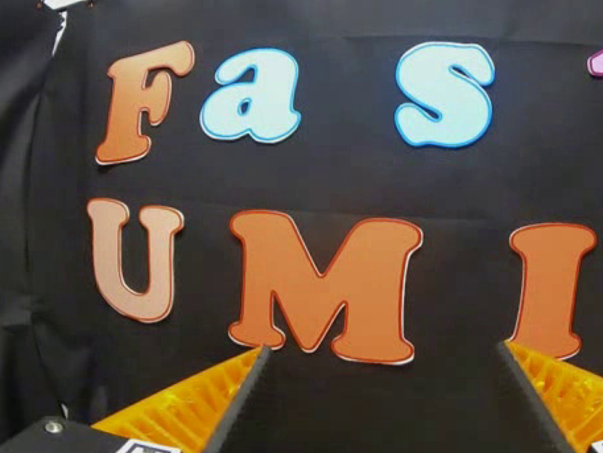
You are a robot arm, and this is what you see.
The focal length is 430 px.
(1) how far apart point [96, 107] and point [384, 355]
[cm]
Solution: 104.6cm
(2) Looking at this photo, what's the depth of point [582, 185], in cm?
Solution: 68.9cm
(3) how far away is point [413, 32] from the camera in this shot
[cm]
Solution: 81.9cm
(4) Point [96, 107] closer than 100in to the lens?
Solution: yes
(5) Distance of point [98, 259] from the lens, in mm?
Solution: 1064mm
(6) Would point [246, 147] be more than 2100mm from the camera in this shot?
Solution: no
